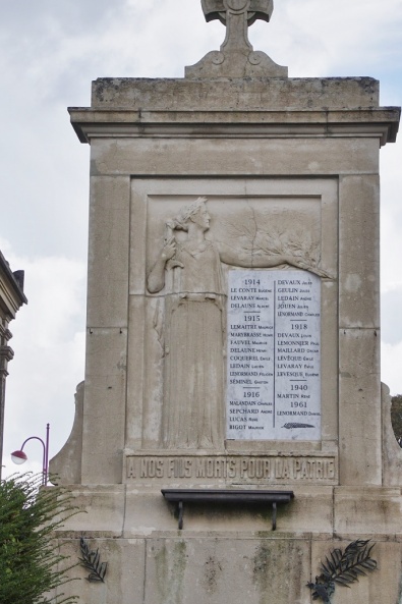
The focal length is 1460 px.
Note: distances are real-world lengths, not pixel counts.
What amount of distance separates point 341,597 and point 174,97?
5.07 metres

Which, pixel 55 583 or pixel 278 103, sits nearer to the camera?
pixel 55 583

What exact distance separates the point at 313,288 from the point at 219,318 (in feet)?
3.15

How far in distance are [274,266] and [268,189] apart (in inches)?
30.0

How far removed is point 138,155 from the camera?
14.4 meters

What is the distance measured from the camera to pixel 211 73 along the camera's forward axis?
48.0 feet

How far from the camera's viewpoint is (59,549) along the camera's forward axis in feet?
43.1

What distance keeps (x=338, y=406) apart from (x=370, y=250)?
60.8 inches

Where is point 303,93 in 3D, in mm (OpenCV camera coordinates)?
(1011, -2053, 14305)

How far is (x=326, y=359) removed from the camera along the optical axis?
546 inches

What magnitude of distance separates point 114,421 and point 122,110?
3.03 meters

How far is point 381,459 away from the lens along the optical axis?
45.0 feet

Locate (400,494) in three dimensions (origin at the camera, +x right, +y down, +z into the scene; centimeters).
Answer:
(184, 177, 1344)

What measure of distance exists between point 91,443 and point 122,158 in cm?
281

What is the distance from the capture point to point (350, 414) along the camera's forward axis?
13.7 metres

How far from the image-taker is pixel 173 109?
14.3 metres

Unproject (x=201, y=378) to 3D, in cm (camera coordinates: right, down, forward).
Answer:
(0, 72, 1387)

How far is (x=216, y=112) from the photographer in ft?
46.7

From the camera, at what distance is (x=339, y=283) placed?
13977 millimetres
